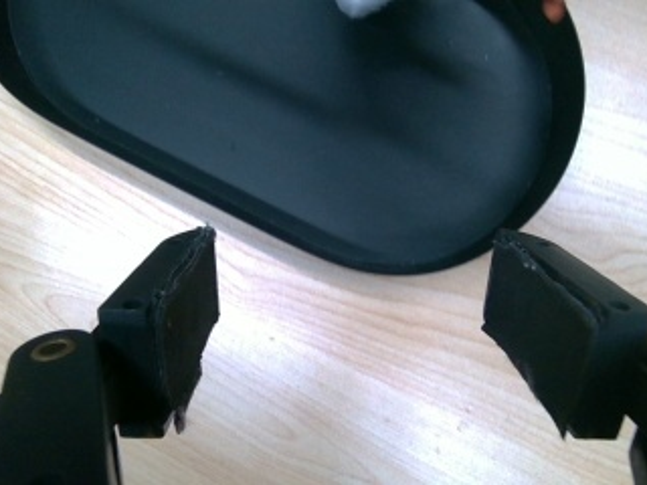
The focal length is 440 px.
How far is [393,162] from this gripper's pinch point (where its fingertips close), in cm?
11.7

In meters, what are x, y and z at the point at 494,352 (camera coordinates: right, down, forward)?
(0.085, 0.055, 0.219)

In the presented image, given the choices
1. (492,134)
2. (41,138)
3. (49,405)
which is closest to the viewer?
(49,405)

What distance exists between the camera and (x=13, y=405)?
5.4 cm

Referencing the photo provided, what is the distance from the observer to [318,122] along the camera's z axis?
219 millimetres

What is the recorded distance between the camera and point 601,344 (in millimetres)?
67

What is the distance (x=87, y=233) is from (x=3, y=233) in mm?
51

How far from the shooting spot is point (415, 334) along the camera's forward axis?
22.2cm

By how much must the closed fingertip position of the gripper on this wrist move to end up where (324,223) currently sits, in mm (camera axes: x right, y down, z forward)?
(-7, -16, 109)

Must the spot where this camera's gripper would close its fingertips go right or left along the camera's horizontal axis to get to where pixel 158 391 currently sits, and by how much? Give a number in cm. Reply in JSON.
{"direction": "left", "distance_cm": 3.4}

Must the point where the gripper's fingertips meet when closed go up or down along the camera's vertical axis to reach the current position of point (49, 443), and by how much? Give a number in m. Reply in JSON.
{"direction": "down", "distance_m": 0.016}

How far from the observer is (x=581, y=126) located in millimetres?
210

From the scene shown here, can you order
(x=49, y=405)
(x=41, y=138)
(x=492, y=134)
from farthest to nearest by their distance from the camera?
1. (x=41, y=138)
2. (x=492, y=134)
3. (x=49, y=405)

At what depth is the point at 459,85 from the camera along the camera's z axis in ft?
0.695

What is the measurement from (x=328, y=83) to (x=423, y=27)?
0.053 m

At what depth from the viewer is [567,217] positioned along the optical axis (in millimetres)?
213

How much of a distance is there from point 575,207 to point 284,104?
151mm

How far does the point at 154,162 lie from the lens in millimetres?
227

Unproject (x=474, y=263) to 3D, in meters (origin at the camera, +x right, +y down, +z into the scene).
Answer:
(0.074, 0.010, 0.218)

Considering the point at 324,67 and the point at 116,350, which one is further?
the point at 324,67

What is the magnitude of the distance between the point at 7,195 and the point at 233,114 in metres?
0.136

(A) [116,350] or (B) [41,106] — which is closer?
(A) [116,350]

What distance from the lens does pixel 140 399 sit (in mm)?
72

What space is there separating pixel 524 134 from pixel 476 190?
35 millimetres

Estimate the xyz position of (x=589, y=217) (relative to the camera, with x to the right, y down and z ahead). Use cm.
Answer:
(12.8, -1.2, 21.2)

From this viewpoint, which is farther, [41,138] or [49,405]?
[41,138]
